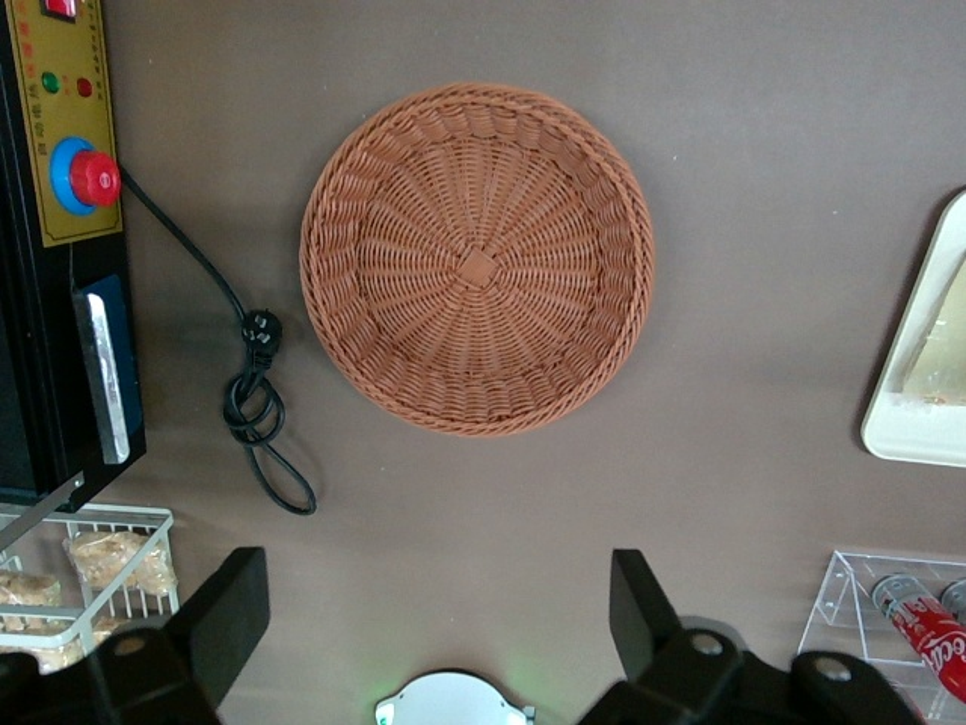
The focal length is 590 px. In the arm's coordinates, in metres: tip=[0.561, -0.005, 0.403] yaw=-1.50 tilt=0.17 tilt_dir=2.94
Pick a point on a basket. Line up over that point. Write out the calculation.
Basket: pixel (477, 245)
Where the gripper would land: (490, 289)
Offset right in the image ≈ -0.010 m
Offset up in the image ≈ 0.040 m
Image right, in the arm's axes = (cos(yaw), sin(yaw)) = (cos(-1.50), sin(-1.50)) = (0.071, -0.997)
Image up, in the arm's axes = (-sin(yaw), cos(yaw)) = (0.997, 0.071)
Move = offset right × image right + offset up × image up = -0.010 × (0.071, -0.997) + 0.040 × (0.997, 0.071) = (0.039, 0.013) m
Target = tip + move = (0.561, -0.005) + (0.039, 0.013) = (0.600, 0.008) m
Length of the move = √(0.039² + 0.013²) = 0.041 m
Lined up already (within 0.02 m)? 0.041 ≥ 0.02, so no
